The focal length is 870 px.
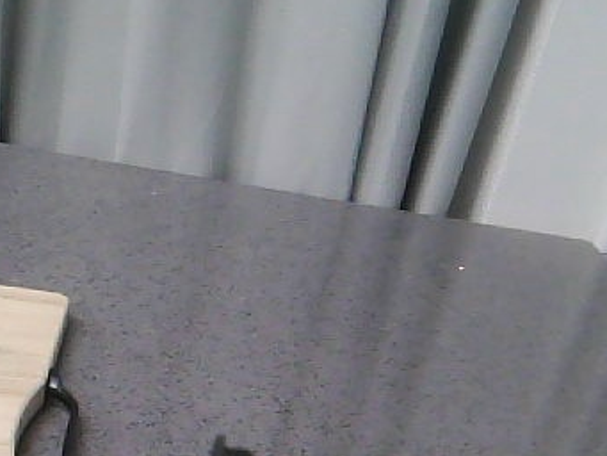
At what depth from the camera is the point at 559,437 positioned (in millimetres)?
542

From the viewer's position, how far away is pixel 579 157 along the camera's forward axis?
84.8 centimetres

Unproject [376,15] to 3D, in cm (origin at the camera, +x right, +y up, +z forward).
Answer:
(6.3, 18.7, 79.6)

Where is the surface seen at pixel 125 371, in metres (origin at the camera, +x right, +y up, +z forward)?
(-0.105, -0.085, 0.506)

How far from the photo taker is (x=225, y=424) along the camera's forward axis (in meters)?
0.48

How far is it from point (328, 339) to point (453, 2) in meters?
0.38

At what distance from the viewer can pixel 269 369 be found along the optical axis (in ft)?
1.78

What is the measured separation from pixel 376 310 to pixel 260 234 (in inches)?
5.40

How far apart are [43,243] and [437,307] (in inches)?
11.92

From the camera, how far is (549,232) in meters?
0.88

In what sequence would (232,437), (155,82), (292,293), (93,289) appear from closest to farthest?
(232,437) < (93,289) < (292,293) < (155,82)

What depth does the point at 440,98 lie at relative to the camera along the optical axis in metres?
0.85

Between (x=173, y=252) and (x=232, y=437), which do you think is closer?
(x=232, y=437)

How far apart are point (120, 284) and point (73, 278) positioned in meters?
0.03

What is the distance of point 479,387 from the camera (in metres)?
0.58

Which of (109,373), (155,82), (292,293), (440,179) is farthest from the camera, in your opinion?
(440,179)

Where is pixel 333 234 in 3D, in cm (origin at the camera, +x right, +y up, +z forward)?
(2.6, -0.6, 77.2)

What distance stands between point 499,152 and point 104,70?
0.38 metres

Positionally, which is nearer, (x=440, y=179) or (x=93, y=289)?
(x=93, y=289)

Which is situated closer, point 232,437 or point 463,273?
point 232,437

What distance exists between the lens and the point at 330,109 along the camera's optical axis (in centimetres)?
82.9

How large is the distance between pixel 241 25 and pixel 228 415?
435 millimetres

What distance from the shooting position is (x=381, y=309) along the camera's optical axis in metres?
0.66
